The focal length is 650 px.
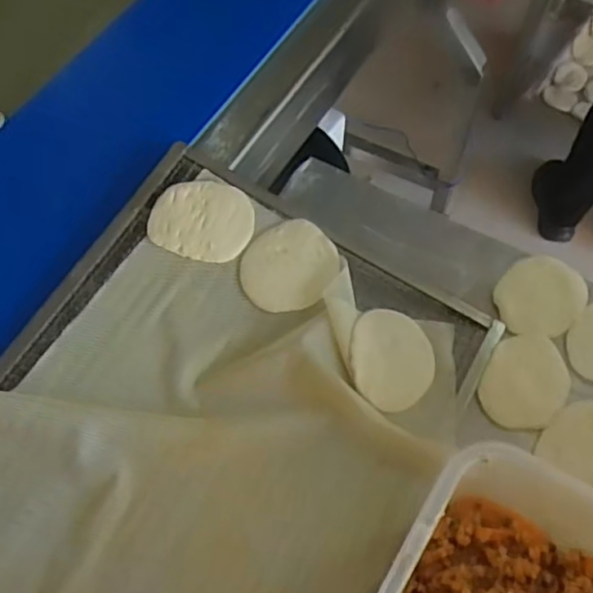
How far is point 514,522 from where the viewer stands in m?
0.537

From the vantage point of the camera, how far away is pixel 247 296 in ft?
2.115

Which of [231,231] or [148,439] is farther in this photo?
[231,231]

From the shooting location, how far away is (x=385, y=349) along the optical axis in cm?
63.2

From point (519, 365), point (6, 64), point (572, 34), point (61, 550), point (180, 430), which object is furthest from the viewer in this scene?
point (572, 34)

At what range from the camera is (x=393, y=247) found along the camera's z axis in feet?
2.288

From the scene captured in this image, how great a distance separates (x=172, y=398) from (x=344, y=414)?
16.0 cm

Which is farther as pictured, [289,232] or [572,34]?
[572,34]

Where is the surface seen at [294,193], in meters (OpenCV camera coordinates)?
(-0.002, -0.115, 0.744)

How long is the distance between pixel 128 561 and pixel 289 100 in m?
0.530

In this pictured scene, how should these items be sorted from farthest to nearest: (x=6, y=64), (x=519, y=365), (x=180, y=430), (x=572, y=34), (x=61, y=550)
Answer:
(x=572, y=34)
(x=6, y=64)
(x=519, y=365)
(x=180, y=430)
(x=61, y=550)

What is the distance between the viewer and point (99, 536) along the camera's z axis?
536 millimetres

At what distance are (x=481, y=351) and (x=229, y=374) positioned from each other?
0.837ft

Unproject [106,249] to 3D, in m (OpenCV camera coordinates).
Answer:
(-0.186, -0.045, 0.640)

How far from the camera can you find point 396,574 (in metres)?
0.437

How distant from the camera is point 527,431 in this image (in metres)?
0.623

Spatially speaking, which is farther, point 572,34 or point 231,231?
point 572,34

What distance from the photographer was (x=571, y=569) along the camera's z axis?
20.28 inches

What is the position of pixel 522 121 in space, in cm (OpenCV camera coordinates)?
(61.8, -47.7, 181.1)

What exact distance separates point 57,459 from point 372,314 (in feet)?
1.049

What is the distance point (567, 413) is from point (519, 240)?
3.750ft

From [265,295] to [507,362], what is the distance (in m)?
0.254

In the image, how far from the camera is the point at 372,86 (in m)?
1.479
